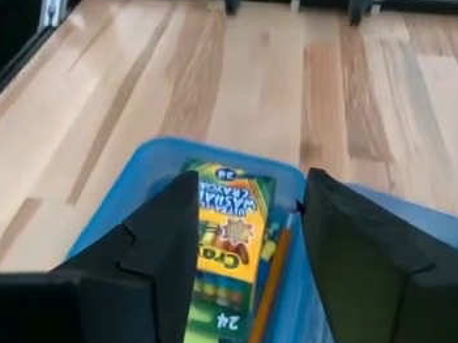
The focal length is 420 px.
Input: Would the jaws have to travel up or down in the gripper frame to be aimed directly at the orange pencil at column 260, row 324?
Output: down
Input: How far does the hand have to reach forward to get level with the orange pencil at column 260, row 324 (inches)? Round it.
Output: 4 in
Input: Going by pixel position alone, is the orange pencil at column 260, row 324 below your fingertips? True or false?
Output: true
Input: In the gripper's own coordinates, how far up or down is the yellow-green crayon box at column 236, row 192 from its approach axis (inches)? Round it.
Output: 4 in down
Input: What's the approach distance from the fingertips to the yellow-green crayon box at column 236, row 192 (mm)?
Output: 158 mm
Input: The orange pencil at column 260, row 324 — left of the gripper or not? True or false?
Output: false
